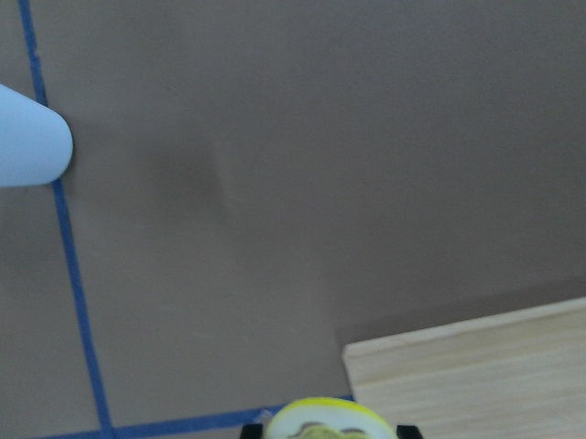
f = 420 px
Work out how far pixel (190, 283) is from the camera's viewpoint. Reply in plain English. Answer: The photo places pixel (190, 283) at a depth of 29.8 cm.
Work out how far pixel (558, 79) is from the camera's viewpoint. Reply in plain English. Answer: The photo places pixel (558, 79) at a depth of 24.6 cm.
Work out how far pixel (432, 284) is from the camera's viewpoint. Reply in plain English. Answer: The photo places pixel (432, 284) at a depth of 26.0 cm.
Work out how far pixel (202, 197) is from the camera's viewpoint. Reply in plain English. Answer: The photo places pixel (202, 197) at a depth of 29.6 cm.
